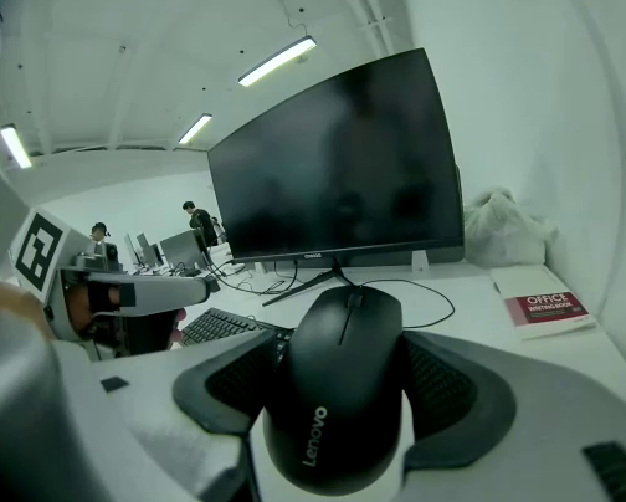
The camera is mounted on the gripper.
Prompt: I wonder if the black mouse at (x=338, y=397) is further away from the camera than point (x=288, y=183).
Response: Nope.

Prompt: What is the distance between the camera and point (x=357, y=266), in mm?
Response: 531 mm.

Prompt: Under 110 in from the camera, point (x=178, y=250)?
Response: Yep.

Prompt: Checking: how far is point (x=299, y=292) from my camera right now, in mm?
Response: 515 mm.

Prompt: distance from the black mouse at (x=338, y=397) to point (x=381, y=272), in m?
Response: 0.437 m.

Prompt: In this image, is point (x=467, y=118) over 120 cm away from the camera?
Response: Nope.

